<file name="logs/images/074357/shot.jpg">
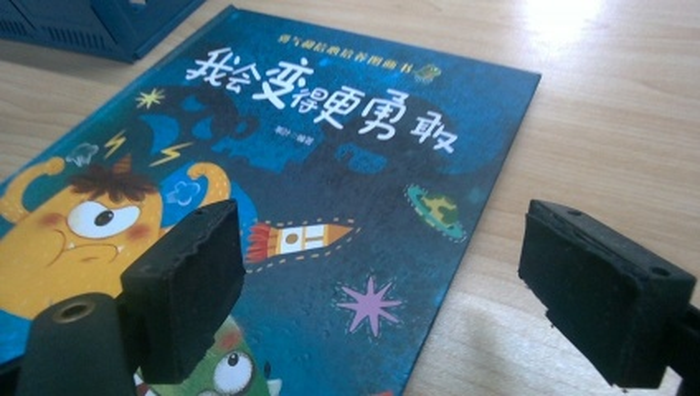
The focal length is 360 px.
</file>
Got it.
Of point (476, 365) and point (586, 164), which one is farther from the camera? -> Point (586, 164).
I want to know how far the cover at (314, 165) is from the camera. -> 164 mm.
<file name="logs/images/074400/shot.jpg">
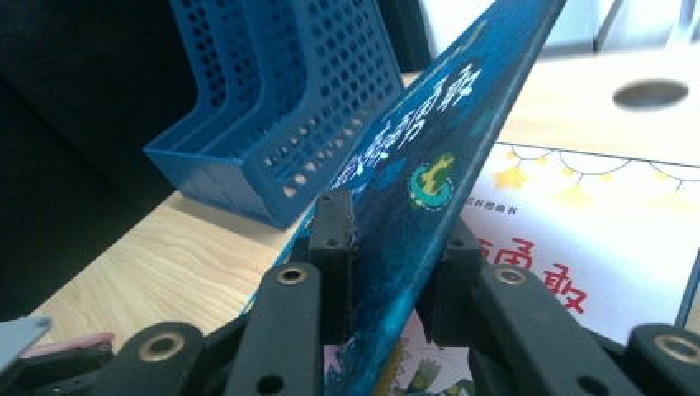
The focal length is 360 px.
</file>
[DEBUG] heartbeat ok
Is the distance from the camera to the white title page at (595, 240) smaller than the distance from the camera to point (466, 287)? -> No.
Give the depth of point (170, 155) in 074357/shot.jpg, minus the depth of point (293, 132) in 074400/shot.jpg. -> -179 mm.
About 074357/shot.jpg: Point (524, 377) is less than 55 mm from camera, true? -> No.
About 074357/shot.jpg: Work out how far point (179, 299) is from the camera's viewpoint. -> 64 mm.
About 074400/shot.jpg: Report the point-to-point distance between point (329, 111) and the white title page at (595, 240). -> 271 mm.
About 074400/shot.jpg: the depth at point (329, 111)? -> 392 mm.
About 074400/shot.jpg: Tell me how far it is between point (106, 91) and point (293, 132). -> 996 mm.
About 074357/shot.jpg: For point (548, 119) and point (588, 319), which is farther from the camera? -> Point (548, 119).
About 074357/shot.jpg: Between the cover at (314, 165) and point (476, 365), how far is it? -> 102 mm.
